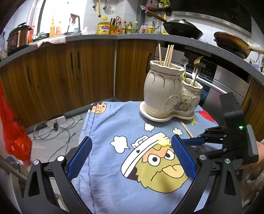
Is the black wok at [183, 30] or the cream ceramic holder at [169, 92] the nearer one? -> The cream ceramic holder
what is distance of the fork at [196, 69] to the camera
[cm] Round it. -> 26cm
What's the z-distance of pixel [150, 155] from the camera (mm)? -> 188mm
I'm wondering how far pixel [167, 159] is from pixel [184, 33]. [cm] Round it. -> 84cm
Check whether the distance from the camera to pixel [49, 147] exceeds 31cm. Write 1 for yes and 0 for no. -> 1
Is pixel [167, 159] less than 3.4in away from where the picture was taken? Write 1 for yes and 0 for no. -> 0
